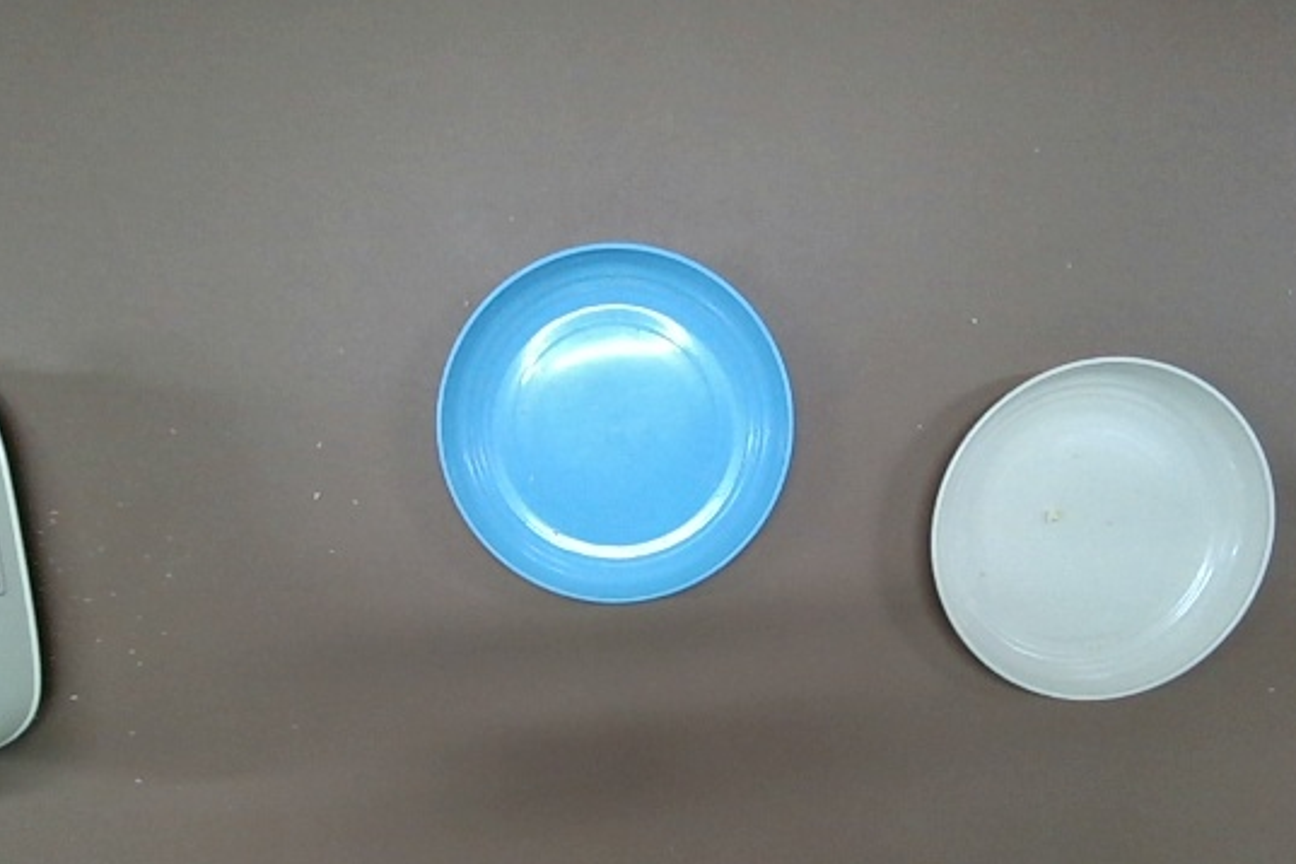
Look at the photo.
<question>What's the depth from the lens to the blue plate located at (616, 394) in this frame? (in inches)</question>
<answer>21.1</answer>
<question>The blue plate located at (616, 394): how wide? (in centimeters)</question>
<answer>20.0</answer>
